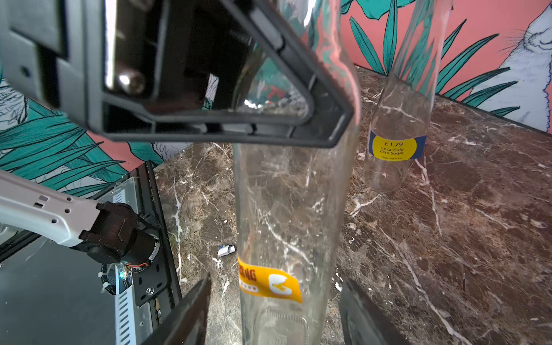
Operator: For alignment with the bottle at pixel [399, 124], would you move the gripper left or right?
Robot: Right, judging by the image.
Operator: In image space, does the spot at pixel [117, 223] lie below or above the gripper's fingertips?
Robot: The spot at pixel [117, 223] appears above the gripper's fingertips in the image.
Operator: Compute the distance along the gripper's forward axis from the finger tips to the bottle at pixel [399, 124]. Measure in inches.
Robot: The bottle at pixel [399, 124]: 7.8 inches.
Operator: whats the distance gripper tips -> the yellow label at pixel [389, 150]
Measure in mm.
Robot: 271 millimeters.
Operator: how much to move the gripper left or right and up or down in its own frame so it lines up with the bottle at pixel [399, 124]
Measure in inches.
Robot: Move 6.5 inches to the right and 1.3 inches up.
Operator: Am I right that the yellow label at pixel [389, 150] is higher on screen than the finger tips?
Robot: Yes.
